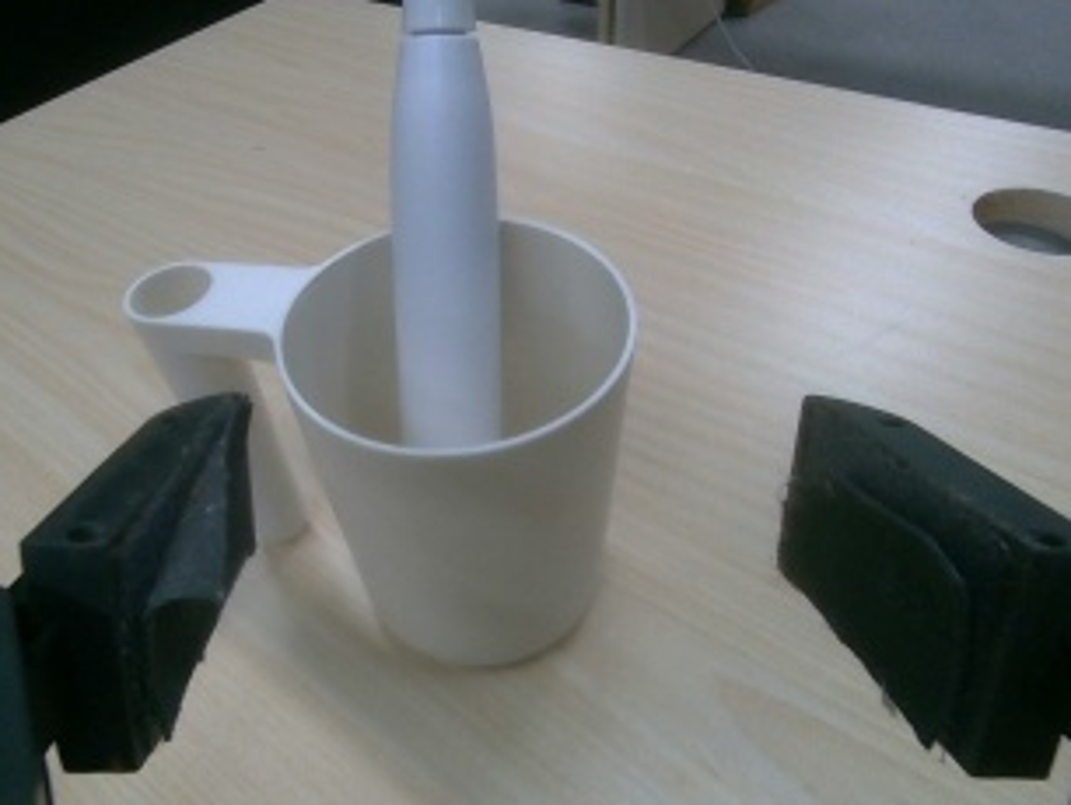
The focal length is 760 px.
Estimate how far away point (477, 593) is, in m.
0.179
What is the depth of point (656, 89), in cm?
43.1
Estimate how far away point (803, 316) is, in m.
0.292
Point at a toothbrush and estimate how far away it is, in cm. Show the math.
Position in the image: (446, 201)
Endpoints: (393, 206), (495, 206)
Size in pixels = 495 - 393 = 102 px
Real size ≈ 2.2 cm
Distance from the camera = focal length × real size / size in pixels = 760 × 2.2 / 102 = 16.4 cm
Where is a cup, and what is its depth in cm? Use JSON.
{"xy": [470, 519], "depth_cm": 15.5}
